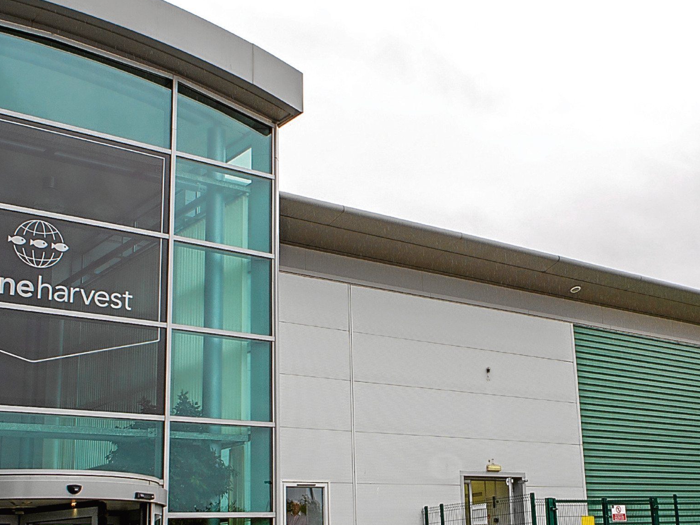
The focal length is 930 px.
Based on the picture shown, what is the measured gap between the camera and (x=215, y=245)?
1093cm

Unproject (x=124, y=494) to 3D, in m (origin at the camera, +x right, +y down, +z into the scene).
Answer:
(-2.01, 2.09, 8.45)

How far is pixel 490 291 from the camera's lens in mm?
21720

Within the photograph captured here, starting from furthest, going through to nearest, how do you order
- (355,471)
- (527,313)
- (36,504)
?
(527,313) → (355,471) → (36,504)

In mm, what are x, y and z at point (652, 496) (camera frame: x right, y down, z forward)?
(7633, 5903, 22582)

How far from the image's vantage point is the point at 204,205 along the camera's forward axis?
36.3 feet

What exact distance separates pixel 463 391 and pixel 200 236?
36.0 feet

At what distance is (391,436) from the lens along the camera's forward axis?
19.0m

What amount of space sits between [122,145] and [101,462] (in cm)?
350

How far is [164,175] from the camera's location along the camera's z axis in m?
10.8

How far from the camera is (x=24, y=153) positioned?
10.0 meters

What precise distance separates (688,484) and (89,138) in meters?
19.2

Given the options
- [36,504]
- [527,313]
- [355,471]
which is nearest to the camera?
[36,504]

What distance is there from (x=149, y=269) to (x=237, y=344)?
1.29 metres

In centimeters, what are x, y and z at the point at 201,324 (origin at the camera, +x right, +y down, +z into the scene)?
(-164, 70, 1054)

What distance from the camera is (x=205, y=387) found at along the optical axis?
33.8 feet

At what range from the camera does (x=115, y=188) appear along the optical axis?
10471 mm

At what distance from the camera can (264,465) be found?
34.3 feet

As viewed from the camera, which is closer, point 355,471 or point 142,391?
point 142,391

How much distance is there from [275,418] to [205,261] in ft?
6.43

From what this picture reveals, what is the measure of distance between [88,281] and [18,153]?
1.48 m

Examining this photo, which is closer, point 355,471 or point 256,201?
point 256,201
